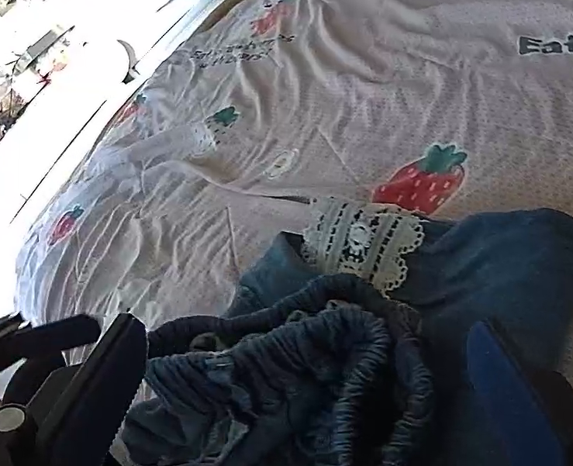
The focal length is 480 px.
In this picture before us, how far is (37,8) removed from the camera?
1.462m

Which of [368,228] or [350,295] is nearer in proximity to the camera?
[350,295]

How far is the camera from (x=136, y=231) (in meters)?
0.499

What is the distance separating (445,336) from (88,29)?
166.9 cm

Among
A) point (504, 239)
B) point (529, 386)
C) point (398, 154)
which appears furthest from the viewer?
point (398, 154)

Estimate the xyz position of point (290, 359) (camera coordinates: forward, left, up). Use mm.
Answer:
(174, -1, -47)

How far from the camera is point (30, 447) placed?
6.8 cm

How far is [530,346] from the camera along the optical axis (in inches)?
6.77

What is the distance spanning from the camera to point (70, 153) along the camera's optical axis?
4.756 feet

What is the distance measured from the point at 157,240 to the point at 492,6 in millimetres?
389

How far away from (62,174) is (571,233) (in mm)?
1506

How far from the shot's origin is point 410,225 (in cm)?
24.1

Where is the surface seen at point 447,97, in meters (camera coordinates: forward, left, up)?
(0.334, -0.121, 0.101)

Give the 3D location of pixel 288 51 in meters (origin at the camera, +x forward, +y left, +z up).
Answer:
(0.556, -0.002, 0.222)

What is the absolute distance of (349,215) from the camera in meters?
0.257

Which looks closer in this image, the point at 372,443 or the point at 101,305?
the point at 372,443

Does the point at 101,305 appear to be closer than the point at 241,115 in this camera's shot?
Yes

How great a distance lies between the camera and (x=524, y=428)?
7.8 centimetres

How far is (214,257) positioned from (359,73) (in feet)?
0.713

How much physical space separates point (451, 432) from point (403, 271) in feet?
0.284

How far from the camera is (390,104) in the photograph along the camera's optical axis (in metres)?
0.375

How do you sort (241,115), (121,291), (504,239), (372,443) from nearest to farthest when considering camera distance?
(372,443), (504,239), (121,291), (241,115)

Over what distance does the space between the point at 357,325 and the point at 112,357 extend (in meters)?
0.101
